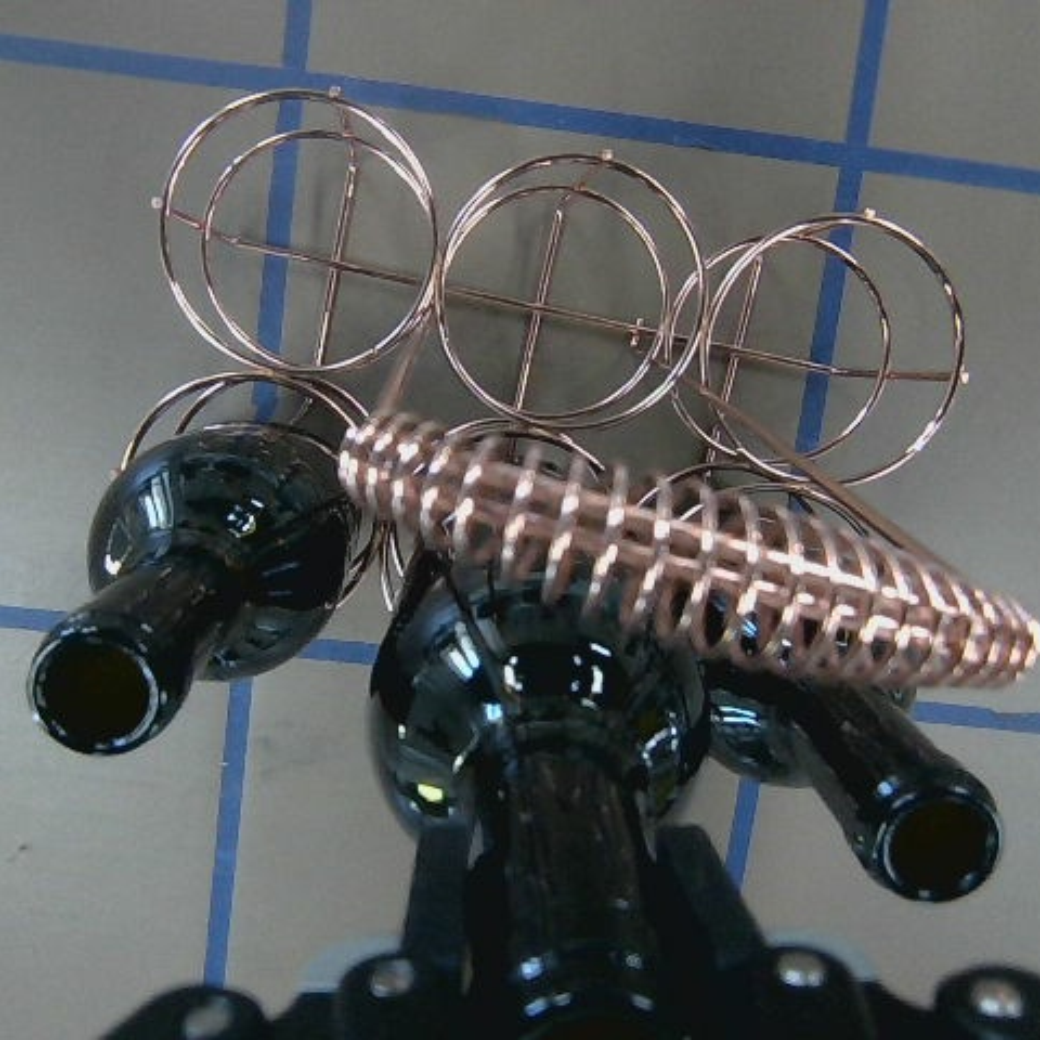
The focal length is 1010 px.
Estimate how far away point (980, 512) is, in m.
0.452
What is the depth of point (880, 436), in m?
0.445
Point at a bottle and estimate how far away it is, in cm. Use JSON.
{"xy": [219, 536], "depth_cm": 24.9}
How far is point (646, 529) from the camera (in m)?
0.120
